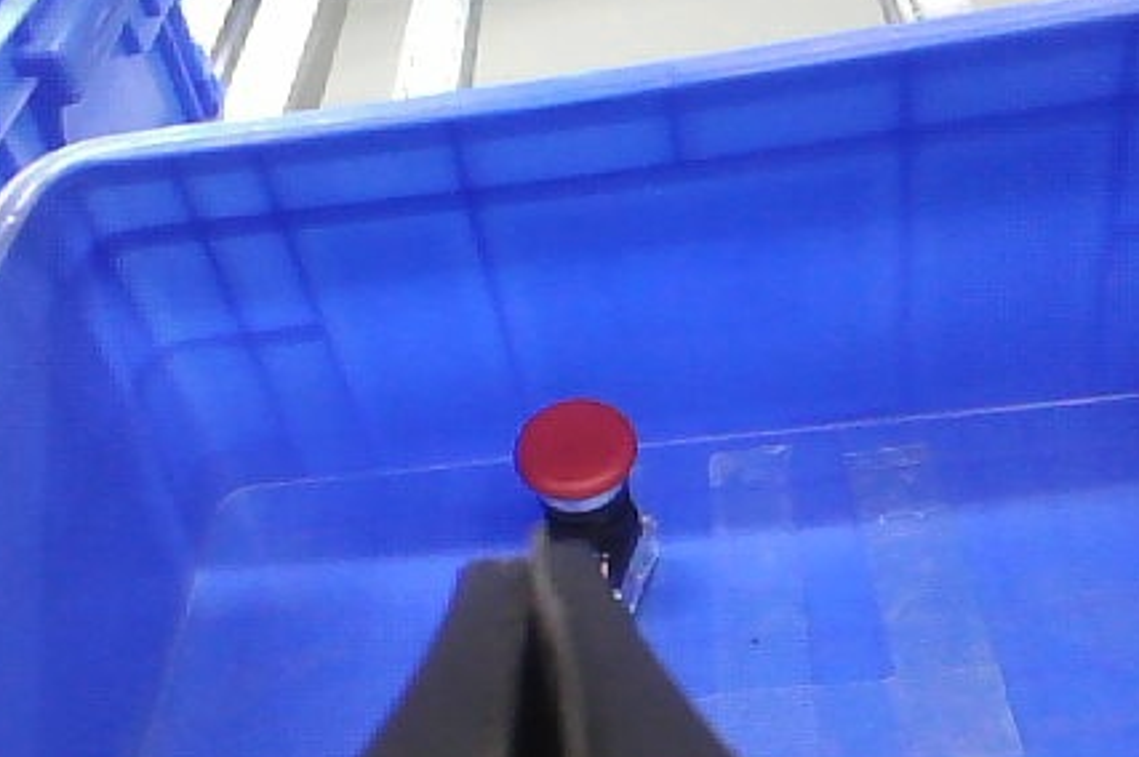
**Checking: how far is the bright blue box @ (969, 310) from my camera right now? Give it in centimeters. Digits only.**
45.0

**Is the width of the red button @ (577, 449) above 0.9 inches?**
Yes

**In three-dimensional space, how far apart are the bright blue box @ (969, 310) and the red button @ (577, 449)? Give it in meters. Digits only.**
0.149

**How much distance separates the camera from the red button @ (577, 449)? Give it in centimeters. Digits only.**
40.8

